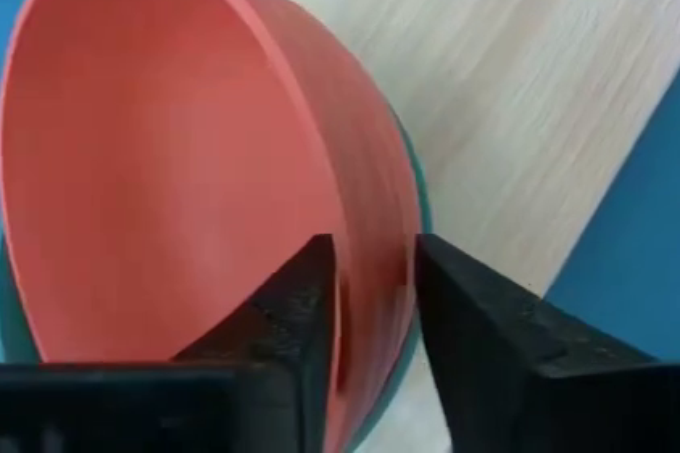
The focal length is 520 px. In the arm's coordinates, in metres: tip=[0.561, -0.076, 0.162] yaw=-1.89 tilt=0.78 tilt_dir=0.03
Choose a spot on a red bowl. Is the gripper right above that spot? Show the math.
Red bowl: pixel (199, 139)
Where the gripper would land: (375, 259)
Gap right in the image ≈ -0.070 m
Gap up in the image ≈ 0.054 m
Image right, in the arm's axes = (cos(yaw), sin(yaw)) = (cos(-1.89), sin(-1.89)) = (-0.314, -0.949)
Image up, in the arm's axes = (-sin(yaw), cos(yaw)) = (0.949, -0.314)
Move = gap right × image right + gap up × image up = -0.070 × (-0.314, -0.949) + 0.054 × (0.949, -0.314) = (0.073, 0.049) m
Goal = tip + move = (0.561, -0.076) + (0.073, 0.049) = (0.634, -0.027) m
Length of the move = √(0.073² + 0.049²) = 0.088 m
Lined up (within 0.02 m)? 0.088 ≥ 0.02, so no
